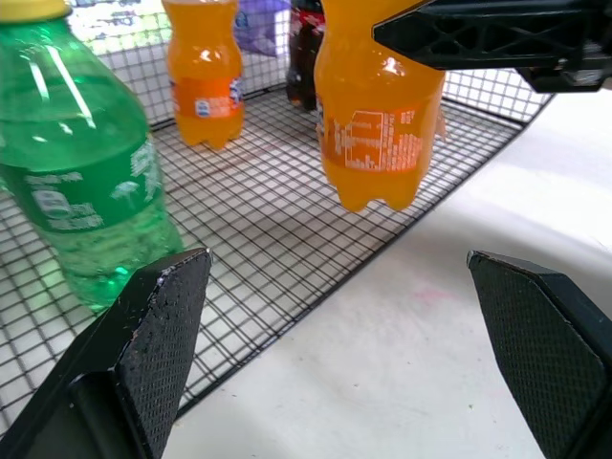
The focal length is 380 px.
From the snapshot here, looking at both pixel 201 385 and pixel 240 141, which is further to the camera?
pixel 240 141

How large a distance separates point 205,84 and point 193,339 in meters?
0.266

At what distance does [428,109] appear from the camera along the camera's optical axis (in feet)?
0.555

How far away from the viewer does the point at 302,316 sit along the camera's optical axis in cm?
21.2

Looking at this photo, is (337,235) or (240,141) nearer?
(337,235)

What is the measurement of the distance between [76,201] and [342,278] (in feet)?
0.482

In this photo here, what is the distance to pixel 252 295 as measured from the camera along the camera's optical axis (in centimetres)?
22.5

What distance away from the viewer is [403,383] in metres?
0.183

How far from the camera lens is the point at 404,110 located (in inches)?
6.55

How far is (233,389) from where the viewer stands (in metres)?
0.180

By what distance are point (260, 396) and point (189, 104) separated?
0.241 meters

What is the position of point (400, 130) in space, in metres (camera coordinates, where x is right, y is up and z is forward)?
(0.043, 0.047, 0.174)

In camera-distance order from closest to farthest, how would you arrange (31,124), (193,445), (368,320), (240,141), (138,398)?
(138,398) → (31,124) → (193,445) → (368,320) → (240,141)

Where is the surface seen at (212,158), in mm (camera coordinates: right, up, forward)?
(-84, 66, 341)

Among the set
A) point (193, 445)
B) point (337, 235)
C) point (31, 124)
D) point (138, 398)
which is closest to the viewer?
point (138, 398)

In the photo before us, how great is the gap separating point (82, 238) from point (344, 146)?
0.419 feet

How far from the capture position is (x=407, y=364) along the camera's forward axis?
0.190 m

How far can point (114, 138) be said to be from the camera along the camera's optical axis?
15.2 cm

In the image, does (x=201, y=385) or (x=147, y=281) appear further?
(x=201, y=385)

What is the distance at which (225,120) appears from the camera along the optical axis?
328 mm

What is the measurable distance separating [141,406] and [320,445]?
121mm

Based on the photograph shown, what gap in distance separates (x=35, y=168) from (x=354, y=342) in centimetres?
16.3

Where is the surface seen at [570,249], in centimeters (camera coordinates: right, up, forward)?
(18.3, -1.2, 25.8)
